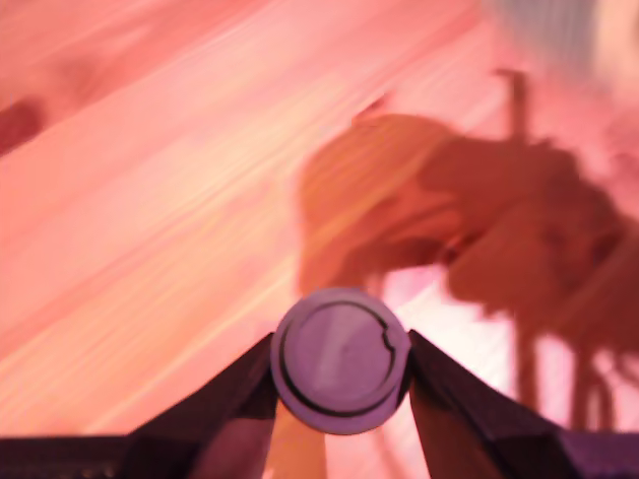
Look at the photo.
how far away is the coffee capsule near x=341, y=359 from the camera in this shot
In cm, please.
About 12.0 cm.
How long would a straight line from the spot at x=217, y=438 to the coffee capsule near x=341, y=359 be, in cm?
~4.5 cm
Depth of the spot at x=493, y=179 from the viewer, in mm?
It's roughly 243 mm from the lens.
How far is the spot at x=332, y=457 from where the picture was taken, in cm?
18.5 cm from the camera.
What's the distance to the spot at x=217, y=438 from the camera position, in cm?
Looks like 8.2 cm.
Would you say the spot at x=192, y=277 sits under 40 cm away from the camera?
yes
